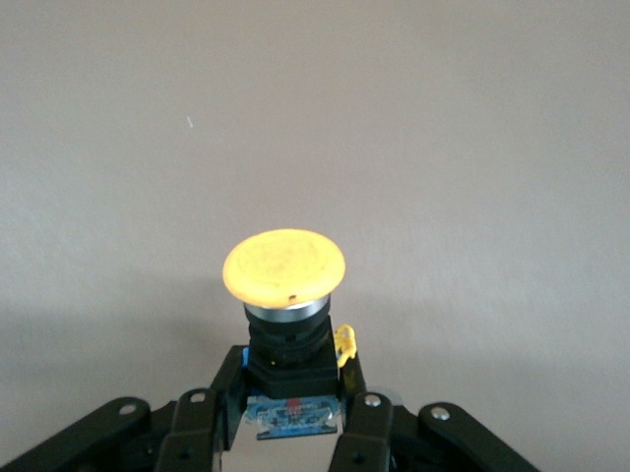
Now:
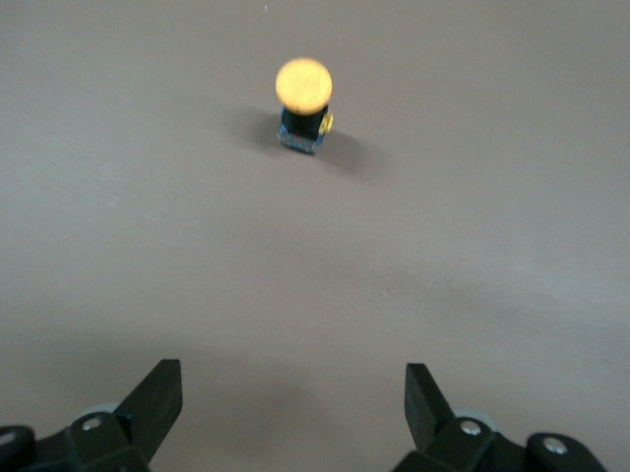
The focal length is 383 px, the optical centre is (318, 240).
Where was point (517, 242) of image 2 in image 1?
[549, 389]
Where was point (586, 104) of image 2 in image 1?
[592, 199]
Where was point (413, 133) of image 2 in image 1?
[409, 275]
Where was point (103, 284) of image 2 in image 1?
out of view
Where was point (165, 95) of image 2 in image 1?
[76, 284]
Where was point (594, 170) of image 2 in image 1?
[614, 279]
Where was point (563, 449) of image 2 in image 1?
on the gripper
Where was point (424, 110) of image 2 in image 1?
[417, 242]
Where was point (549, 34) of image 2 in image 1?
[540, 118]
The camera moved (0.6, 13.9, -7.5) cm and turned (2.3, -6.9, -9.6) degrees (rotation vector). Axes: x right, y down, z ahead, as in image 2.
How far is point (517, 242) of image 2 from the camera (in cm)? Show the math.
Same point in image 1: (549, 389)
Lens distortion: small
Without the rotation = (549, 389) rotated by (-2.3, 6.9, 9.6) degrees = (589, 465)
Parallax in y = 465 − 242 = 223 px
Pixels from centre = 465 − 240 = 225 px
Depth = (focal length × move down − pixels from centre × move ahead) / parallax = (383 × 13.9 − 225 × (-7.5)) / 223 = (5323.7 − (-1687.5)) / 223 = 7011.2 / 223 = 31.4 cm
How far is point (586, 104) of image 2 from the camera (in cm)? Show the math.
Same point in image 1: (592, 199)
Lens distortion: small
Without the rotation = (592, 199) rotated by (-2.3, 6.9, 9.6) degrees = (670, 266)
Parallax in y = 266 − 104 = 162 px
Pixels from centre = 266 − 240 = 26 px
Depth = (focal length × move down − pixels from centre × move ahead) / parallax = (383 × 13.9 − 26 × (-7.5)) / 162 = (5323.7 − (-195)) / 162 = 5518.7 / 162 = 34.1 cm
